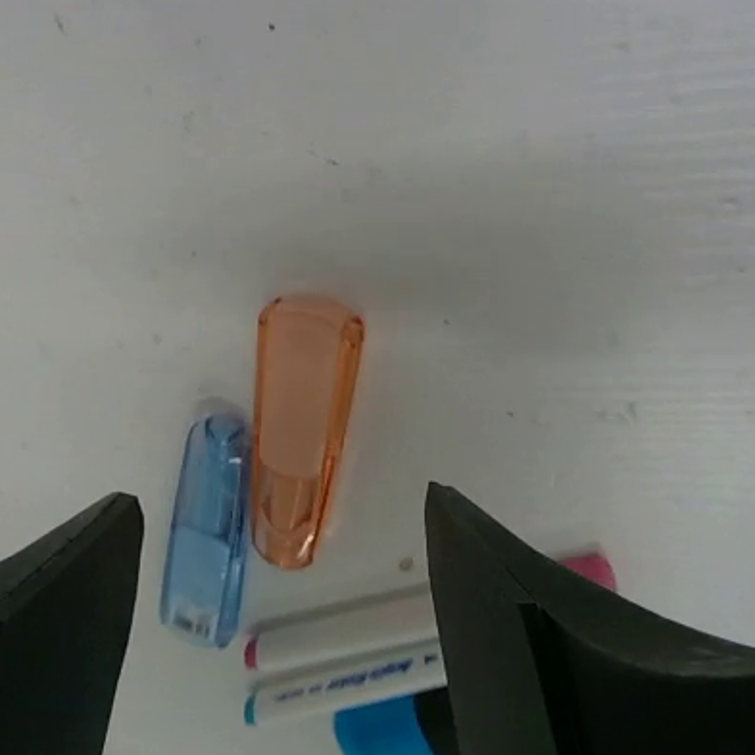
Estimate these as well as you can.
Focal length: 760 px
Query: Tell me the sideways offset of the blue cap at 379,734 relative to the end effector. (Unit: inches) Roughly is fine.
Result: 1 inch right
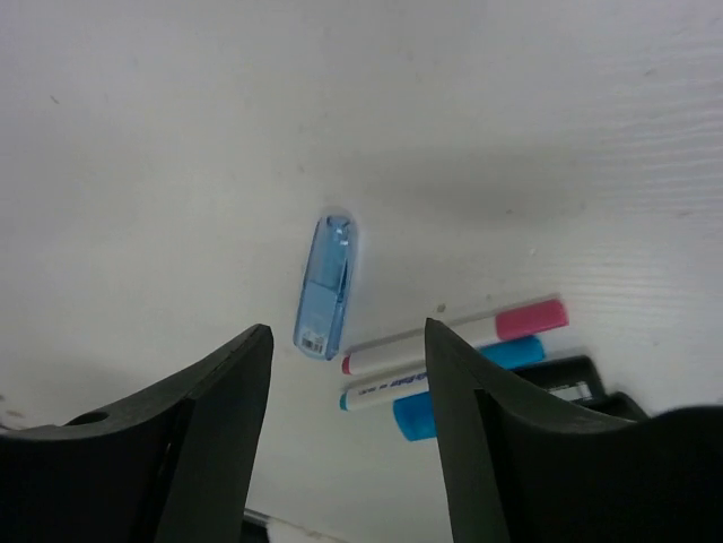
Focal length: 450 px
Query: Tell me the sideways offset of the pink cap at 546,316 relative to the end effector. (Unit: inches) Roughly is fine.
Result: 3 inches right
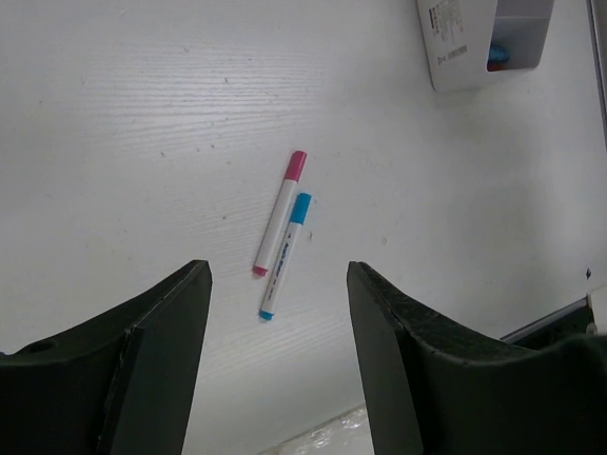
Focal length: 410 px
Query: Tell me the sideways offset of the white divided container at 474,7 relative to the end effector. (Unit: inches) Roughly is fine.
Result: 7 inches right
